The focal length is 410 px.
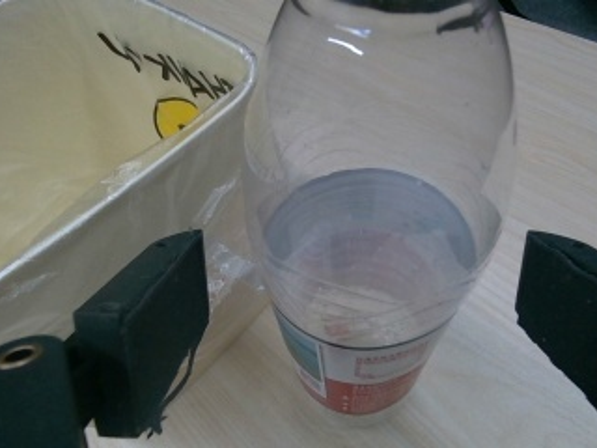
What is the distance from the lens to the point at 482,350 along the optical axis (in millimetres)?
218

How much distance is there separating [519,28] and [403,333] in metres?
0.409

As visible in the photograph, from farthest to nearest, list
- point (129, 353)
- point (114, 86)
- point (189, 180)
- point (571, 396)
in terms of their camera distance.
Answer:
point (114, 86)
point (571, 396)
point (189, 180)
point (129, 353)

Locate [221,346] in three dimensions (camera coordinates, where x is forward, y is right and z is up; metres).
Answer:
(0.229, -0.043, -0.068)

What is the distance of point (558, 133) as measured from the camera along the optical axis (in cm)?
30.2

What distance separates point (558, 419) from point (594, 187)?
0.164 metres

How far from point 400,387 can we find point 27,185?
0.240 m

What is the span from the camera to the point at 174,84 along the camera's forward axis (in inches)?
8.53

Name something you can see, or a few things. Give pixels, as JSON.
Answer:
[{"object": "bottle", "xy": [379, 204]}]

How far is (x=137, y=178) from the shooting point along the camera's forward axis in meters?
0.122

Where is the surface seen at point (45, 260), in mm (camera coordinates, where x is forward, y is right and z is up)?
(111, -66, -10)

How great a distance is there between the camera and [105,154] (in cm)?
28.0

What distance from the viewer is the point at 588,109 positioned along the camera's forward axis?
31.4 centimetres

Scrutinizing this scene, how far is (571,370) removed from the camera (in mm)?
77

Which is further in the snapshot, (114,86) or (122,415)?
(114,86)

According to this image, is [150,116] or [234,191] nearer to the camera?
[234,191]

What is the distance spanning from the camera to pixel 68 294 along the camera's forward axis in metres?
0.118

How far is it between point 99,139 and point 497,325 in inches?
10.68
